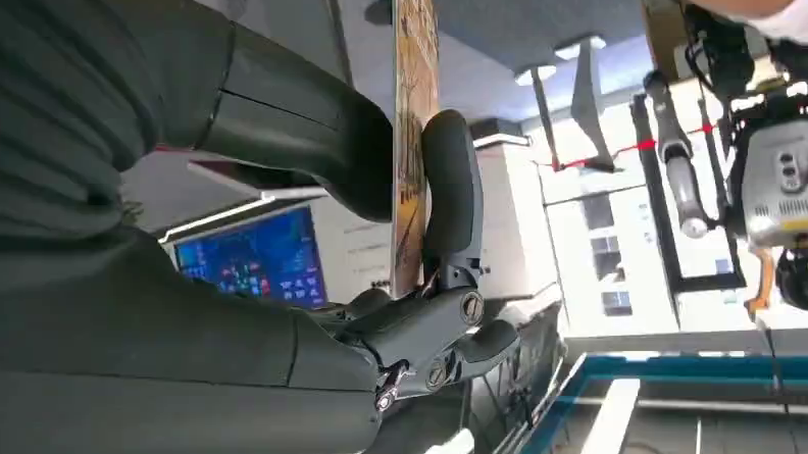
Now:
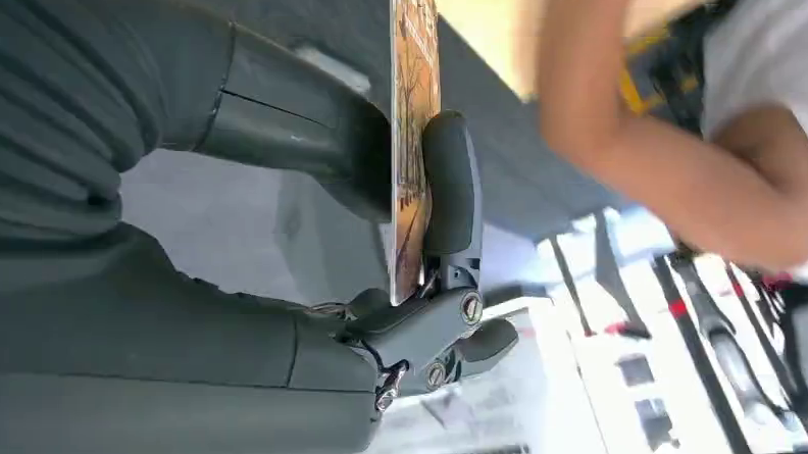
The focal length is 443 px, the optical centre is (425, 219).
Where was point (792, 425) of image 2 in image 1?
[719, 238]
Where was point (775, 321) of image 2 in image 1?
[731, 143]
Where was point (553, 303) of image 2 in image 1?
[528, 144]
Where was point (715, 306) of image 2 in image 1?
[679, 128]
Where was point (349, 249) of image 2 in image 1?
[302, 41]
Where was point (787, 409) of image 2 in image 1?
[718, 222]
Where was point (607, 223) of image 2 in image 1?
[592, 55]
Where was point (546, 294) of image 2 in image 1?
[522, 133]
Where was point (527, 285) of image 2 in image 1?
[503, 122]
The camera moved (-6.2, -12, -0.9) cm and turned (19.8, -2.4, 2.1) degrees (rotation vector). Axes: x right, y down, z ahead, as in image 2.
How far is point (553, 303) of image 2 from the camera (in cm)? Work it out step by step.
Match in image 1: (528, 144)
Lens distortion: small
Without the rotation = (528, 144) rotated by (-19.8, 2.4, -2.1) degrees = (548, 294)
Parallax in y = 294 − 303 = -9 px, too small to triangulate
Estimated depth ≈ 447.8 cm
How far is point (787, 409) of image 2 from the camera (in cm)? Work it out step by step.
Match in image 1: (718, 222)
Lens distortion: small
Without the rotation = (718, 222) rotated by (-19.8, 2.4, -2.1) degrees = (768, 372)
Parallax in y = 372 − 409 = -37 px
Pixels from centre = 372 − 219 = 153 px
Depth = (focal length × move down − pixels from centre × move ahead) ÷ parallax = (443 × (-12) − 153 × (-0.9)) ÷ (-37) = (-5316 − (-137.7)) ÷ (-37) = -5178.3 ÷ (-37) = 140.0 cm
